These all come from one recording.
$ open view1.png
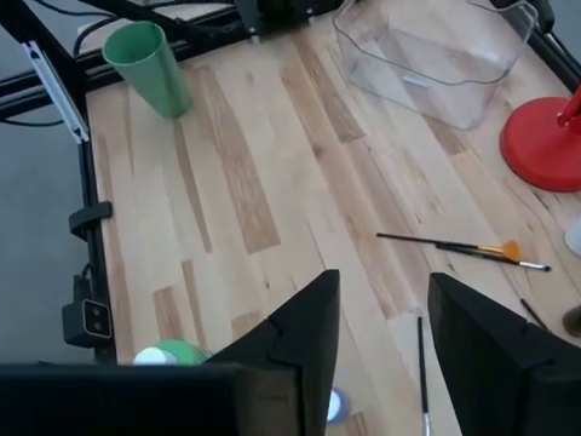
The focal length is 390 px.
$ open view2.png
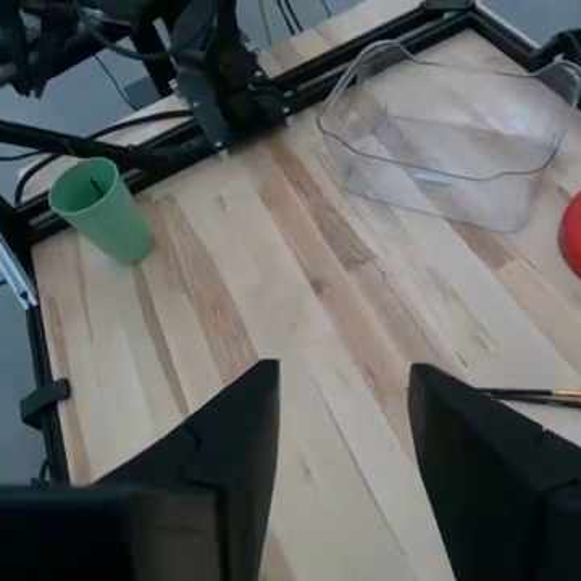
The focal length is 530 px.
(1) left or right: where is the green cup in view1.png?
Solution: left
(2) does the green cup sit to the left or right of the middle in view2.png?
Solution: left
